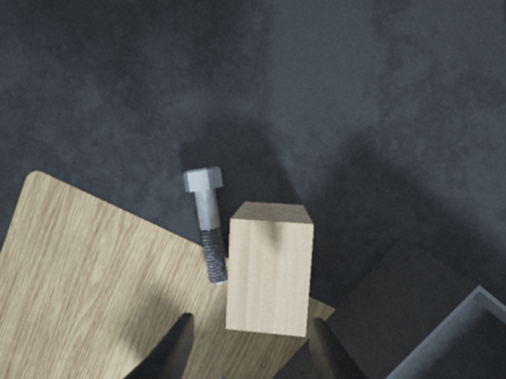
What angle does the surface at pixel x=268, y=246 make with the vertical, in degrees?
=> 90 degrees
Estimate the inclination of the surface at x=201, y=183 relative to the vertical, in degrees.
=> 90 degrees
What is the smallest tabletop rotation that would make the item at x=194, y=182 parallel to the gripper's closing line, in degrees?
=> 80 degrees
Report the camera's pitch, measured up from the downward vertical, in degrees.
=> 8 degrees
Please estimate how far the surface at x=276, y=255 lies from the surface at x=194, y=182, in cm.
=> 8cm
